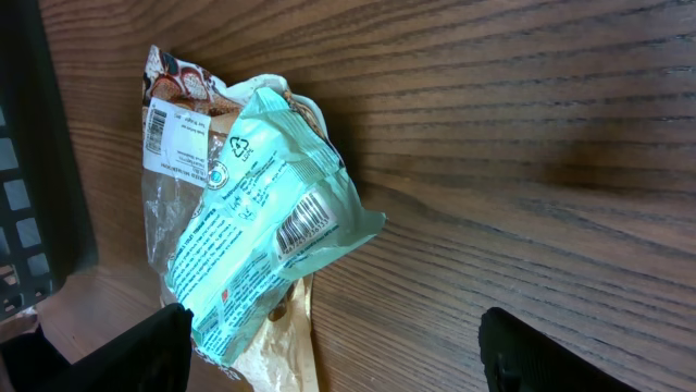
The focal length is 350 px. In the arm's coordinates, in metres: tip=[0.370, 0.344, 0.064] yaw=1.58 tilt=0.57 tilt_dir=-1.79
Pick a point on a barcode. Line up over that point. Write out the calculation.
Barcode: pixel (308, 219)
Going straight down, the gripper lands at: (433, 233)
Offset right in the picture ~ -0.038 m
Offset up in the picture ~ 0.010 m
Picture right, in the arm's axes = (cos(yaw), sin(yaw)) = (cos(1.58), sin(1.58)) = (-0.009, 1.000)
Picture up, in the arm's axes = (-sin(yaw), cos(yaw)) = (-1.000, -0.009)
Move = offset right * picture right + offset up * picture up = -0.038 * (-0.009, 1.000) + 0.010 * (-1.000, -0.009) = (-0.010, -0.038) m
New position = tip + move = (0.370, 0.344) + (-0.010, -0.038) = (0.360, 0.306) m
Length of the move = sqrt((-0.010)**2 + (-0.038)**2) = 0.039 m
Lined up to begin with (within 0.02 m)? 0.039 >= 0.02, so no
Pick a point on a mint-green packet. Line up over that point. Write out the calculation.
Mint-green packet: pixel (281, 218)
Going straight down, the gripper lands at: (433, 233)
Offset right in the picture ~ -0.053 m
Offset up in the picture ~ 0.007 m
Picture right, in the arm's axes = (cos(yaw), sin(yaw)) = (cos(1.58), sin(1.58)) = (-0.009, 1.000)
Picture up, in the arm's axes = (-sin(yaw), cos(yaw)) = (-1.000, -0.009)
Move = offset right * picture right + offset up * picture up = -0.053 * (-0.009, 1.000) + 0.007 * (-1.000, -0.009) = (-0.007, -0.053) m
New position = tip + move = (0.370, 0.344) + (-0.007, -0.053) = (0.363, 0.291) m
Length of the move = sqrt((-0.007)**2 + (-0.053)**2) = 0.053 m
Lined up to begin with (within 0.02 m)? 0.053 >= 0.02, so no
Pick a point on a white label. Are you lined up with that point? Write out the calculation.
White label: pixel (175, 143)
Going straight down, the gripper lands at: (433, 233)
Offset right in the picture ~ -0.131 m
Offset up in the picture ~ 0.031 m
Picture right, in the arm's axes = (cos(yaw), sin(yaw)) = (cos(1.58), sin(1.58)) = (-0.009, 1.000)
Picture up, in the arm's axes = (-sin(yaw), cos(yaw)) = (-1.000, -0.009)
Move = offset right * picture right + offset up * picture up = -0.131 * (-0.009, 1.000) + 0.031 * (-1.000, -0.009) = (-0.030, -0.131) m
New position = tip + move = (0.370, 0.344) + (-0.030, -0.131) = (0.340, 0.213) m
Length of the move = sqrt((-0.030)**2 + (-0.131)**2) = 0.134 m
Lined up (within 0.02 m)? 0.134 >= 0.02, so no
